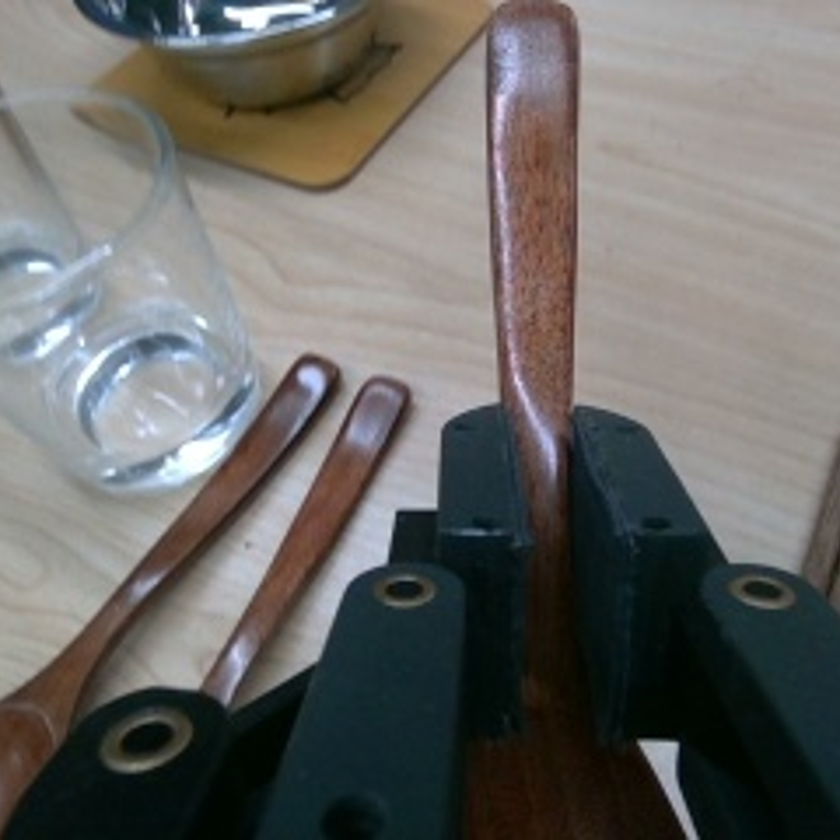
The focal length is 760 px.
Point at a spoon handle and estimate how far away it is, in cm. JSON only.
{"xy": [57, 691], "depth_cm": 17.7}
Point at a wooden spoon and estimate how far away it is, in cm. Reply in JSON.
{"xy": [554, 785], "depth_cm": 7.8}
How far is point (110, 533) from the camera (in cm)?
21.1
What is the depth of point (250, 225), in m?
0.28
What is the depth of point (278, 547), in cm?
20.6
